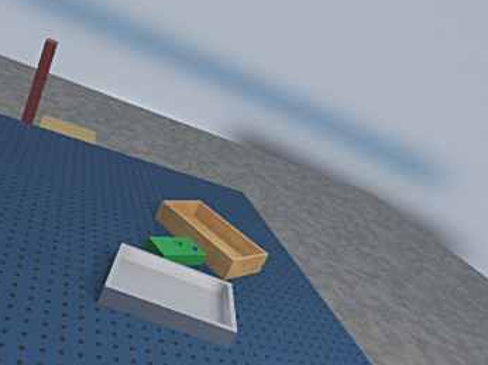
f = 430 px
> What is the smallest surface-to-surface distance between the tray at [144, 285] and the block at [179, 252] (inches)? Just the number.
1.0
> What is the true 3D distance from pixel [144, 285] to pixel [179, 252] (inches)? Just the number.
5.1
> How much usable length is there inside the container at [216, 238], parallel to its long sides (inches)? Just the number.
8.5
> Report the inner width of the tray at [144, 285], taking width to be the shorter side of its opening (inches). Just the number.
4.8
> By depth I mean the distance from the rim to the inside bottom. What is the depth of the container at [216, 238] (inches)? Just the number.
1.6
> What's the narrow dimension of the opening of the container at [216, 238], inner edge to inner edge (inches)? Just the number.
4.6
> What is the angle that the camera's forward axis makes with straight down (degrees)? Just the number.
75
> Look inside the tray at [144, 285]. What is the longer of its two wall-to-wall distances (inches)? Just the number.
7.6
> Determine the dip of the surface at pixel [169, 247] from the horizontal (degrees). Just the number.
2
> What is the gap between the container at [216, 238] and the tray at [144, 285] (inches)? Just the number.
2.4
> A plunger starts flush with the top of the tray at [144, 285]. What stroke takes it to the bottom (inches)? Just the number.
0.9
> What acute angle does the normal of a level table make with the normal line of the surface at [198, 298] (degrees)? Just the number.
0
